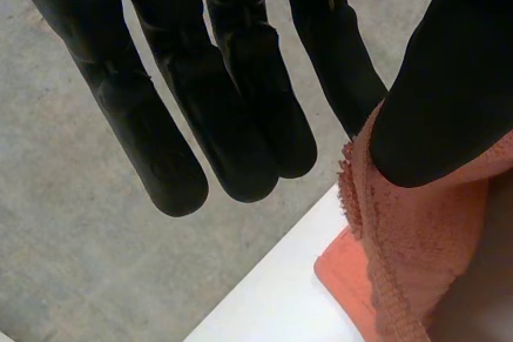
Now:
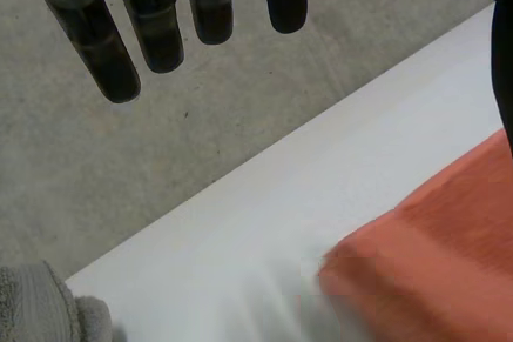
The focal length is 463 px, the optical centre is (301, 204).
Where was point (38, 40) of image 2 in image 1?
[96, 139]
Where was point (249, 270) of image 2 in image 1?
[360, 331]
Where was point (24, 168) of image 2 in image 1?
[106, 262]
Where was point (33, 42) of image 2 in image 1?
[92, 142]
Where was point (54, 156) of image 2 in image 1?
[131, 244]
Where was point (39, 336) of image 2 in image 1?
out of view
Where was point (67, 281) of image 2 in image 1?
out of view
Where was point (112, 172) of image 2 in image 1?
[186, 246]
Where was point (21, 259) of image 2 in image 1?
out of view
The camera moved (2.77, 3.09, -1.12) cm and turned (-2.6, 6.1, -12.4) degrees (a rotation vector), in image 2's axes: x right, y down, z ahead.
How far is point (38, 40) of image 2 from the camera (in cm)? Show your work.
In image 1: (96, 139)
Lens distortion: small
Corrected for the turn = (96, 139) rotated by (2.6, -6.1, 12.4) degrees = (55, 63)
Parallax in y = 63 - 40 = 23 px
Pixels from centre = 63 - 204 = -141 px
Depth = (focal length * move down - pixels from centre * move ahead) / parallax = (463 * 3.09 - (-141) * (-1.12)) / 23 = (1430.67 - 157.92) / 23 = 1272.75 / 23 = 55.3 cm
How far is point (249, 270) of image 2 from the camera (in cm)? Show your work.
In image 1: (360, 331)
Lens distortion: small
Corrected for the turn = (360, 331) rotated by (2.6, -6.1, 12.4) degrees = (285, 313)
Parallax in y = 313 - 270 = 43 px
Pixels from centre = 313 - 204 = 109 px
Depth = (focal length * move down - pixels from centre * move ahead) / parallax = (463 * 3.09 - 109 * (-1.12)) / 43 = (1430.67 - (-122.08)) / 43 = 1552.75 / 43 = 36.1 cm
